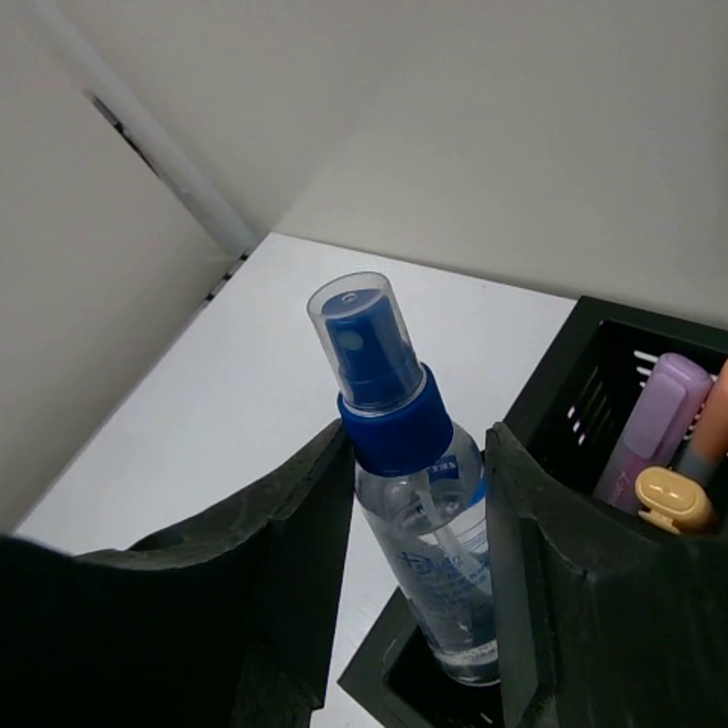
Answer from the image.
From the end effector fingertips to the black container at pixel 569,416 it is 12.2 centimeters.
